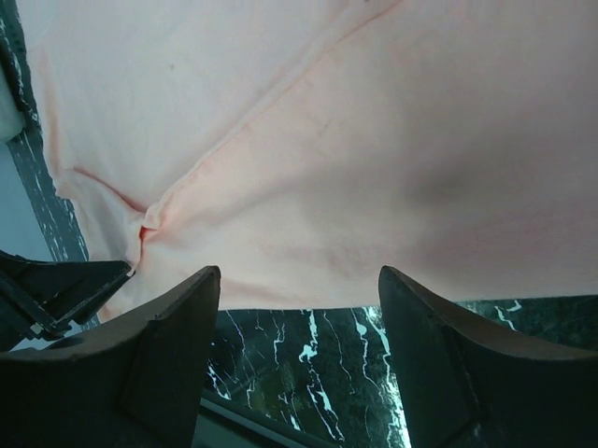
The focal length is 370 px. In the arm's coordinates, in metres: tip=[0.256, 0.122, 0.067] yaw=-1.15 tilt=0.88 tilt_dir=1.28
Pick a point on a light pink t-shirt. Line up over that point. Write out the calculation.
Light pink t-shirt: at (306, 145)
Spot straight below the gripper: (370, 238)
Gap right in the picture ≈ -0.041 m
Gap up in the picture ≈ 0.045 m
Picture right, in the arm's axes = (cos(yaw), sin(yaw)) = (cos(-1.15), sin(-1.15)) = (0.408, -0.913)
Picture up, in the arm's axes = (-sin(yaw), cos(yaw)) = (0.913, 0.408)
Move = gap right × picture right + gap up × picture up = -0.041 × (0.408, -0.913) + 0.045 × (0.913, 0.408) = (0.024, 0.056) m
New position = tip + move = (0.256, 0.122) + (0.024, 0.056) = (0.280, 0.178) m
Length of the move = √(0.024² + 0.056²) = 0.061 m
Lined up before moving (within 0.02 m)? 0.061 ≥ 0.02, so no
